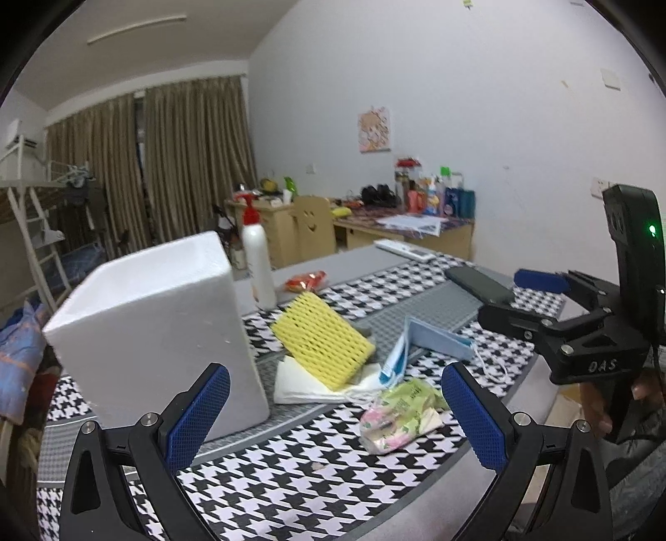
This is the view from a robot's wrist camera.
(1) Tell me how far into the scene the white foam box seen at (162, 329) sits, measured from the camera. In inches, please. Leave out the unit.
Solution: 5.8
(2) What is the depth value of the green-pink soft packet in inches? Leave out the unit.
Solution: 8.0
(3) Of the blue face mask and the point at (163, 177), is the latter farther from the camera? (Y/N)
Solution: Y
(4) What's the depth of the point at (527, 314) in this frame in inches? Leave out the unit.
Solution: 4.6
